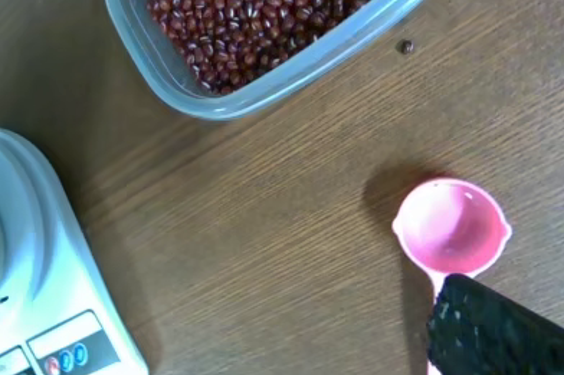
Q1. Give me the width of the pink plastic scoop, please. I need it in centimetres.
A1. 4.5

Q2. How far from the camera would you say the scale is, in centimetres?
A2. 31.3

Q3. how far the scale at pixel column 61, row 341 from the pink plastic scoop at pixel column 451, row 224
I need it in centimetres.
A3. 25.5

